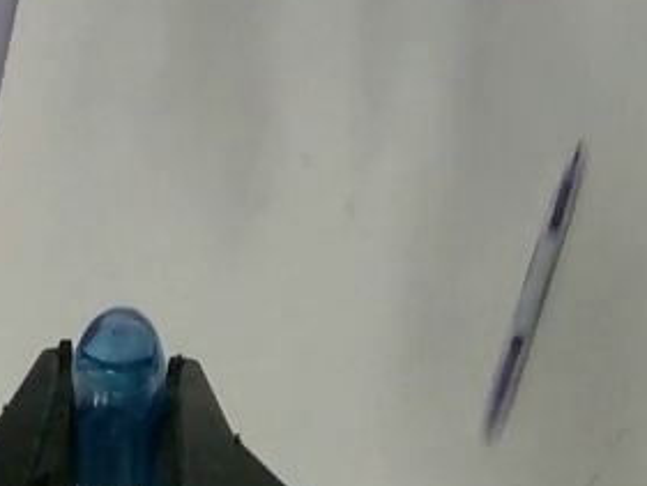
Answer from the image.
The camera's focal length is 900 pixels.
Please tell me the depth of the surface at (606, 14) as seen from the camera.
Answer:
Roughly 47.5 cm from the viewpoint.
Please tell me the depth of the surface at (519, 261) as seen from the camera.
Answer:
Roughly 45.7 cm from the viewpoint.
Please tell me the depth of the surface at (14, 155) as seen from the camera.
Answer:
Roughly 70.2 cm from the viewpoint.
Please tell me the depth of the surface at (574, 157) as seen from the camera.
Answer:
Roughly 45.9 cm from the viewpoint.
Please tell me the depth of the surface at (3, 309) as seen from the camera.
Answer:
Roughly 65.3 cm from the viewpoint.
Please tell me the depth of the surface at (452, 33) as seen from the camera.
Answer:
Roughly 51.8 cm from the viewpoint.
